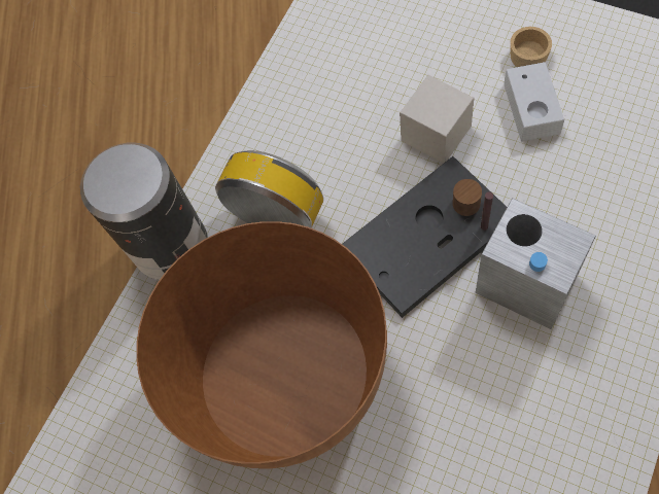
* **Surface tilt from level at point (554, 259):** 0°
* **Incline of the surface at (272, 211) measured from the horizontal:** 90°
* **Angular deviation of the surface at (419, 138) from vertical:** 0°
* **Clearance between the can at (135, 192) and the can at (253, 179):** 22 mm
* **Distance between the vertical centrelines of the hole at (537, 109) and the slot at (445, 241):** 146 mm
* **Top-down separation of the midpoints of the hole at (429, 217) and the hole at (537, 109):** 137 mm
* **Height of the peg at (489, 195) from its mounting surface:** 56 mm
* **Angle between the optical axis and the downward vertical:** 25°
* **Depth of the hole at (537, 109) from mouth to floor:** 8 mm
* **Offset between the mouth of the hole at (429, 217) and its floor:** 7 mm
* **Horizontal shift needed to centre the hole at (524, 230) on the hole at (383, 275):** 108 mm
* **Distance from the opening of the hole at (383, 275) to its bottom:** 3 mm
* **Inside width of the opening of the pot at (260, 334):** 171 mm
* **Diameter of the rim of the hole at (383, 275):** 8 mm
